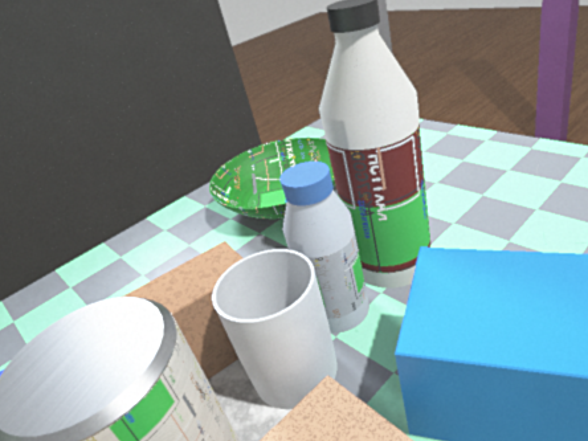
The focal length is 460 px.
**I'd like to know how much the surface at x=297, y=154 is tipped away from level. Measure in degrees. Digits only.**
47

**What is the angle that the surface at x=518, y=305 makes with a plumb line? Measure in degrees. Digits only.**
90

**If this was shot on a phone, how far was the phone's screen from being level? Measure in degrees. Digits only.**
58

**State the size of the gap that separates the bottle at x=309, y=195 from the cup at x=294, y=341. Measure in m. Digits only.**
0.008

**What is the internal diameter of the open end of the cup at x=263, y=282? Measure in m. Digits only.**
0.054

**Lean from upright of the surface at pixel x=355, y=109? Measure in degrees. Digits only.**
26

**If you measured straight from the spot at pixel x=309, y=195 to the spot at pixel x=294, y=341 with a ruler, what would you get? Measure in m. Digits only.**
0.081

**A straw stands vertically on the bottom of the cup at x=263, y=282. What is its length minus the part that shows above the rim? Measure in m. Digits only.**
0.069

